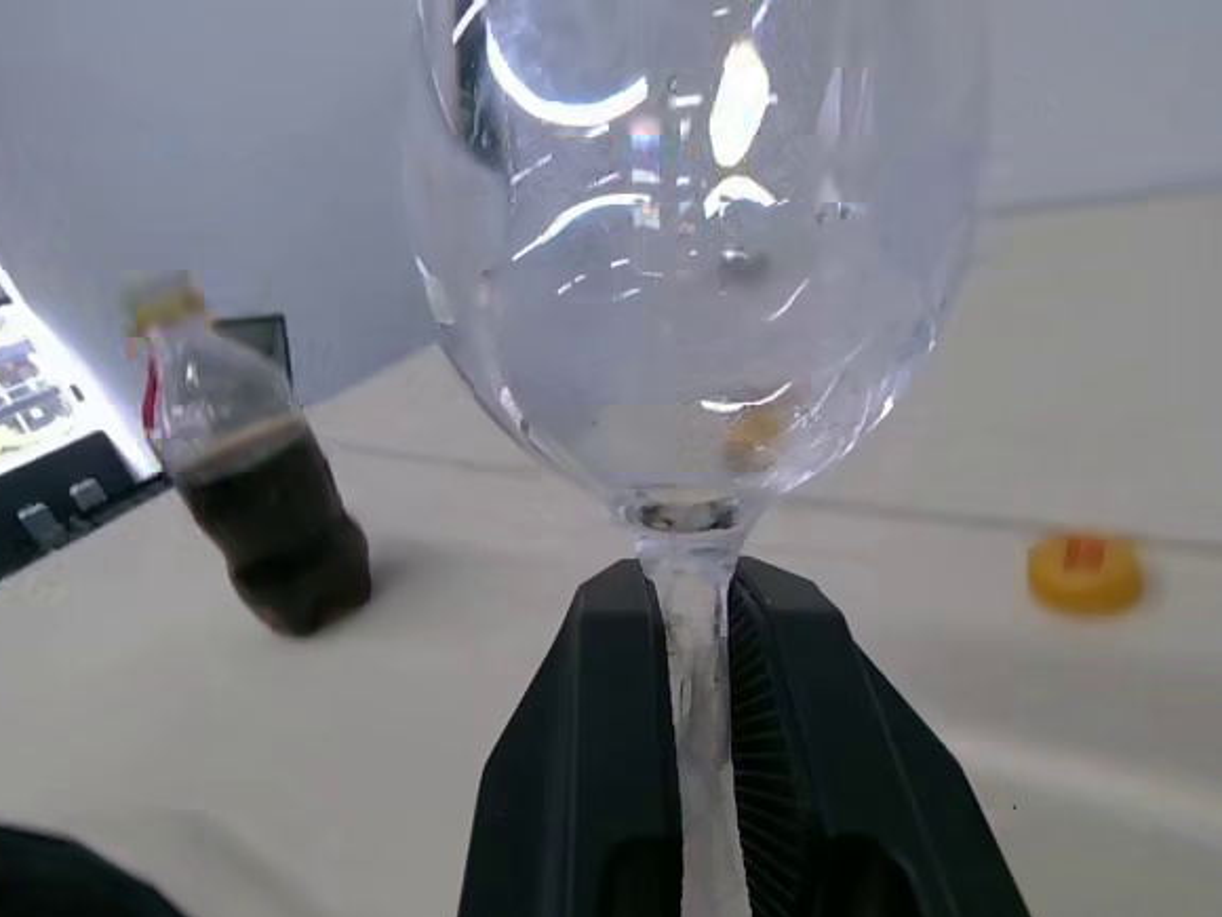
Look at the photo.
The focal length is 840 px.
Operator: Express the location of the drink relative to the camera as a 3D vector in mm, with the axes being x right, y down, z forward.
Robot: -141, -4, 347
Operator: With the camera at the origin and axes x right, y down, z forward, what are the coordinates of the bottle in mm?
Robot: -151, -28, 343
